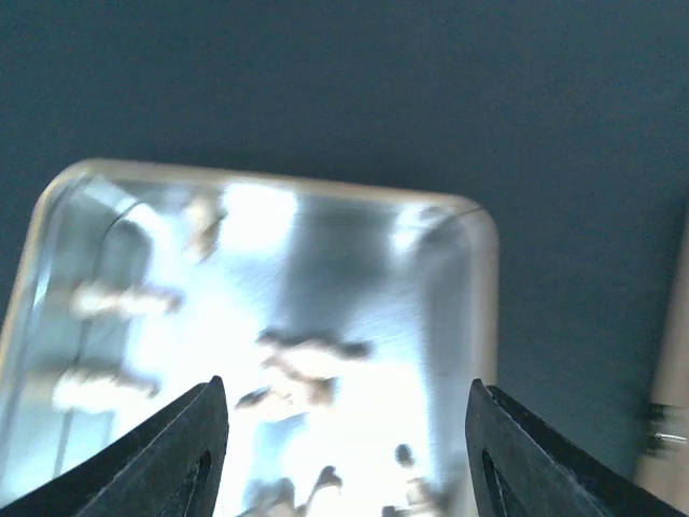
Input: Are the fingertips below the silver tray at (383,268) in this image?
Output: Yes
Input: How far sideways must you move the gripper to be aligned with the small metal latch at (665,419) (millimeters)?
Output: 154 millimeters to the right
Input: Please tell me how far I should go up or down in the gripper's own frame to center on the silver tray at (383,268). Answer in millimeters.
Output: 29 millimeters down
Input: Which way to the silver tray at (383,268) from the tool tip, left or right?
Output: Right
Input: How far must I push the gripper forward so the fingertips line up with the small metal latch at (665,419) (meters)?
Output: About 0.081 meters
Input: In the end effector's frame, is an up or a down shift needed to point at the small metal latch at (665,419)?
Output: Down
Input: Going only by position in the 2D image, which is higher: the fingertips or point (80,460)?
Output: The fingertips
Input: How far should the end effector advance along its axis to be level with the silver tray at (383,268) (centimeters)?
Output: About 12.9 centimeters
